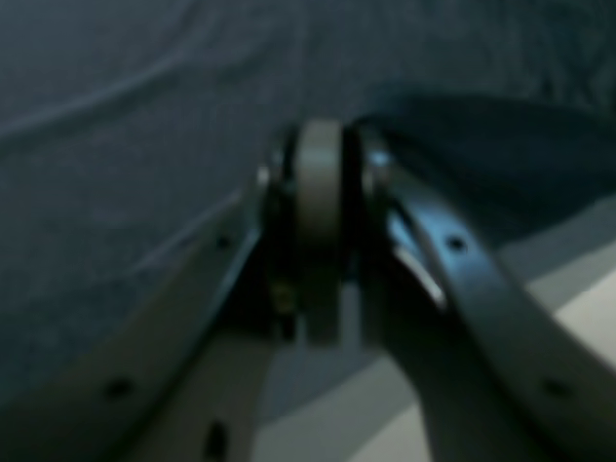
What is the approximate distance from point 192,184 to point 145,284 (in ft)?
0.161

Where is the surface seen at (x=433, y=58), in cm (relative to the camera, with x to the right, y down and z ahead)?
(6.3, -8.7, 26.2)

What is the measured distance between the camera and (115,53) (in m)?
0.290

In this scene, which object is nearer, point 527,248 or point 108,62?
point 527,248

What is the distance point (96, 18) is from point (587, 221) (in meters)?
0.278

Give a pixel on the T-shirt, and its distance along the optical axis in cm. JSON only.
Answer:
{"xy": [10, 98], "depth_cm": 28.5}

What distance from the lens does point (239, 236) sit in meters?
0.086

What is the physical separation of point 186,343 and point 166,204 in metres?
0.186

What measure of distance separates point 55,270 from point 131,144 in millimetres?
67

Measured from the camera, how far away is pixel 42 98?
282mm

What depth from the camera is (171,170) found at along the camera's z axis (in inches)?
9.90

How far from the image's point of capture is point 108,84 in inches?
11.06

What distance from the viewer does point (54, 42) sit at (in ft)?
0.987

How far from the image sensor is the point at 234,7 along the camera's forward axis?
295mm

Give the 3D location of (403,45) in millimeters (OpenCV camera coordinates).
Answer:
(49, -96, 269)

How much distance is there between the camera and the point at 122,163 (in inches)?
10.11

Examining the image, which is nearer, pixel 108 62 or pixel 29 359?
pixel 29 359

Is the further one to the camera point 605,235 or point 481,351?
point 605,235
